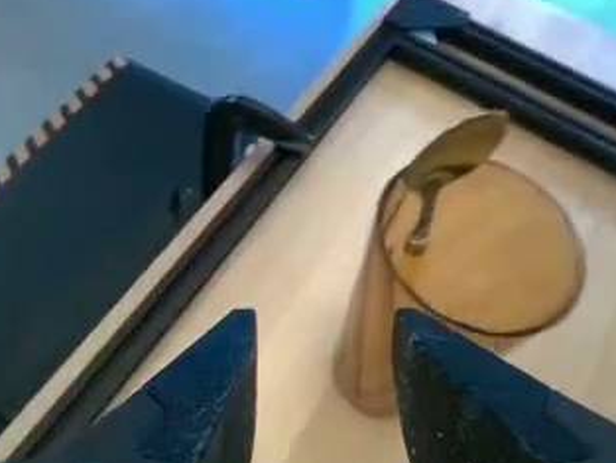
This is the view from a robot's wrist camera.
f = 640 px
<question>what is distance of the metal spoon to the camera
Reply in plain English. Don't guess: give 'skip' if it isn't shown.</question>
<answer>Roughly 28.6cm.</answer>
